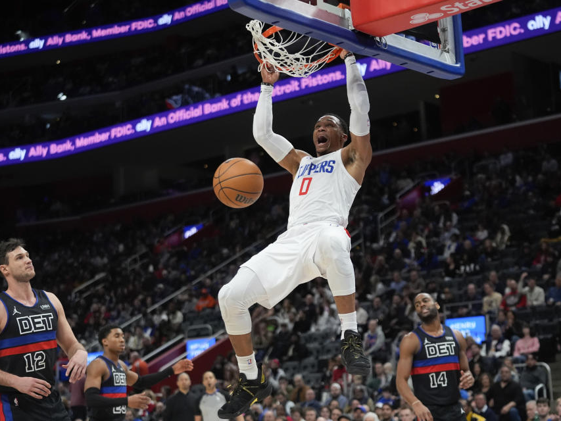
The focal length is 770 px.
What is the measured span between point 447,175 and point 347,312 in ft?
50.0

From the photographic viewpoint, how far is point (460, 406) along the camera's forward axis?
7156 millimetres

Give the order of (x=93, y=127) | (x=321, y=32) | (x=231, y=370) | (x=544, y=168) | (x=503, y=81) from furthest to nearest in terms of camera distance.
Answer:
(x=93, y=127)
(x=503, y=81)
(x=544, y=168)
(x=231, y=370)
(x=321, y=32)

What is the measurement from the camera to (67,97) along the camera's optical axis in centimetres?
2922

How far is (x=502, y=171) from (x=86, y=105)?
17.4m

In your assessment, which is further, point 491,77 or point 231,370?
point 491,77

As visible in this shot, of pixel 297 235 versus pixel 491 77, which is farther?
pixel 491 77

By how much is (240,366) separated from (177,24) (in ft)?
82.5

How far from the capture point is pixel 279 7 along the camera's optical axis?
4.75 meters

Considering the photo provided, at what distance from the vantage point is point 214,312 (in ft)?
60.3

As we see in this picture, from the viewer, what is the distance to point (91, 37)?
3031 cm

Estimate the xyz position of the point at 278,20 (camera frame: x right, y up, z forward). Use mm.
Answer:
(-12, 1178, 4746)

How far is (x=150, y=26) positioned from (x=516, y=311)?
20975mm

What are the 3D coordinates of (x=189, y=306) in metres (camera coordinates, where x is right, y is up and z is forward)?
(-2.28, -2.41, 19.32)

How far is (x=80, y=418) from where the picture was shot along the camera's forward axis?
11648mm

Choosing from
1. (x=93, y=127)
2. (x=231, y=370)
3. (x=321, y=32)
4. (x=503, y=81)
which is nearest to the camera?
(x=321, y=32)

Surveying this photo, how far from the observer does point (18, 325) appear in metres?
5.33

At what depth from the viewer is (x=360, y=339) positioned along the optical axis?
5.28 meters

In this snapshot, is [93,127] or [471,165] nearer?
[471,165]

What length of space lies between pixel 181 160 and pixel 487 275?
58.2 feet

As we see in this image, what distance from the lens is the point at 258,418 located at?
1230 cm

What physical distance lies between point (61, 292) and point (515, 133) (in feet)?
47.8

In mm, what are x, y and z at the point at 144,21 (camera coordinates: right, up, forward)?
(-5252, 7295, 29647)
